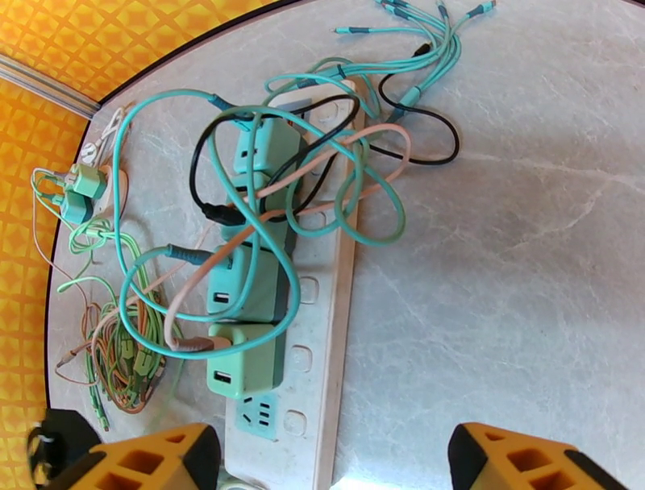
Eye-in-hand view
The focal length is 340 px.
How far past the fingertips, in the pointing direction, is the green adapter at (240, 375)? Reply in plain English. Answer: It's 6.4 cm.
Tell me whether the green adapter at (240, 375) sits left of the fingers. (yes/no) Answer: yes
